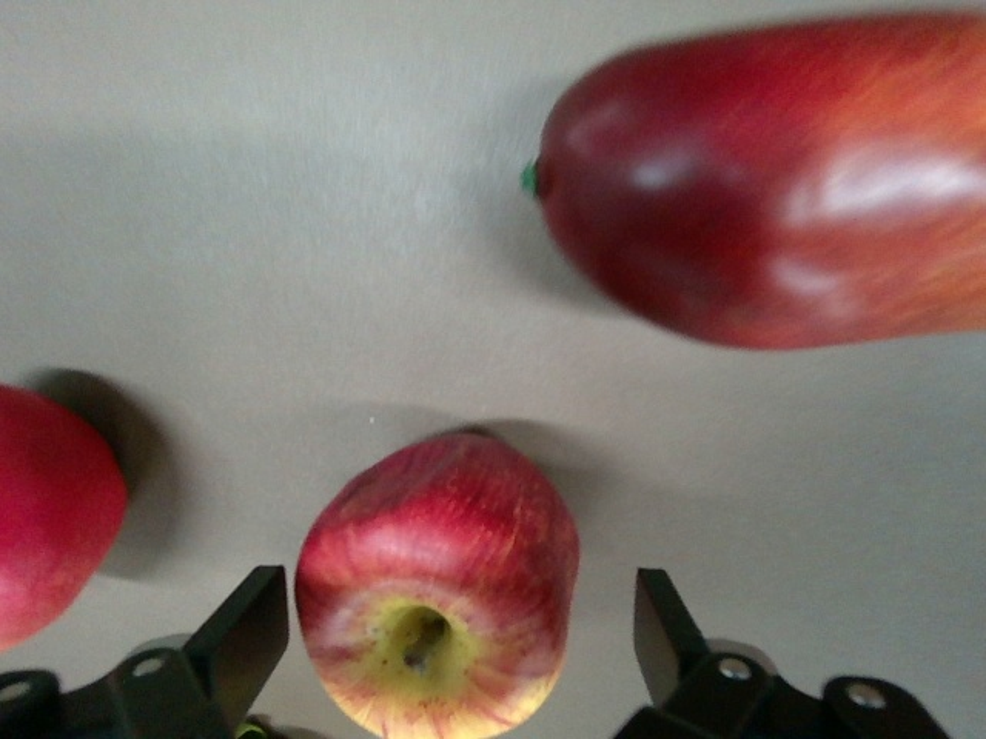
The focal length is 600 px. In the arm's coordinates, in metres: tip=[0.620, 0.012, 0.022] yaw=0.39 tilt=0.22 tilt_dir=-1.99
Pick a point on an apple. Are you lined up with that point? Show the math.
Apple: at (439, 562)
Spot straight below the gripper: (460, 601)
Gap right in the picture ≈ 0.004 m
Gap up in the picture ≈ 0.032 m
Picture right, in the arm's axes = (cos(yaw), sin(yaw)) = (cos(0.39), sin(0.39)) = (0.925, 0.380)
Picture up, in the arm's axes = (-sin(yaw), cos(yaw)) = (-0.380, 0.925)
Move = gap right * picture right + gap up * picture up = 0.004 * (0.925, 0.380) + 0.032 * (-0.380, 0.925) = (-0.008, 0.031) m
New position = tip + move = (0.620, 0.012) + (-0.008, 0.031) = (0.612, 0.043) m
Distance to move = sqrt((-0.008)^2 + 0.031^2) = 0.032 m
Lined up (within 0.02 m)? 0.032 >= 0.02, so no
